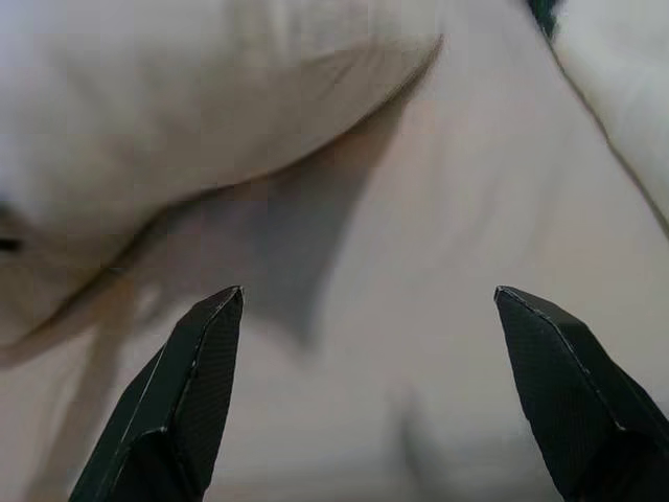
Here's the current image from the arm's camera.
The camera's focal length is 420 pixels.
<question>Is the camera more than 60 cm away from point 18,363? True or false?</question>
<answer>False.</answer>
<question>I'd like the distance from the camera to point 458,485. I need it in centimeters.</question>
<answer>21.5</answer>
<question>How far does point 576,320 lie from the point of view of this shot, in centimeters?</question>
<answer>8.7</answer>
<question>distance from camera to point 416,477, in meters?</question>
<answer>0.226</answer>
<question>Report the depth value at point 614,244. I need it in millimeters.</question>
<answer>227</answer>
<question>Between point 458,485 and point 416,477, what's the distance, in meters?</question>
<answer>0.022</answer>
